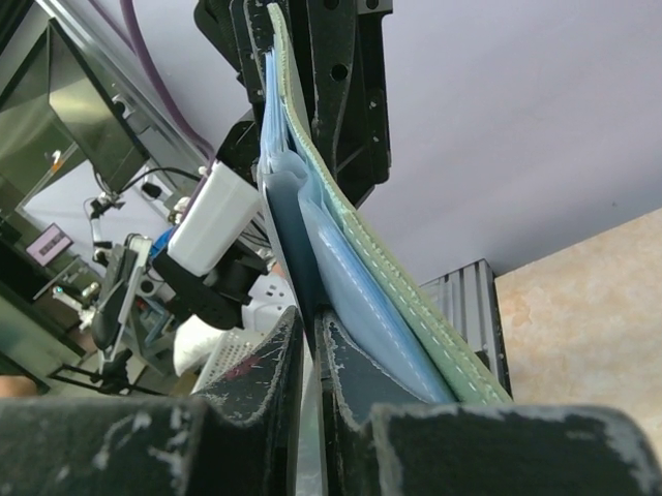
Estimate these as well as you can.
(1) The spot at pixel (595, 276) is it farther from camera than the card at (289, 248)?
Solution: Yes
(2) Which one is more in the foreground, the spot at pixel (88, 101) or the spot at pixel (471, 296)?
Solution: The spot at pixel (88, 101)
(3) i need the depth for the spot at pixel (367, 213)
I need it in mm.
Solution: 790 mm
(4) What is the distance between the camera and the spot at pixel (18, 197) (mm)?
Solution: 4149 mm
(5) I need the actual distance from the spot at pixel (18, 197) to the card at (289, 248), not the on-screen one. I need it in mm.
Solution: 5021 mm
(6) How distant is the spot at pixel (595, 276) from the spot at pixel (549, 349) (mm)?
Solution: 126 mm
(7) What is the depth value of the spot at pixel (549, 349) (mm)?
Solution: 568 mm
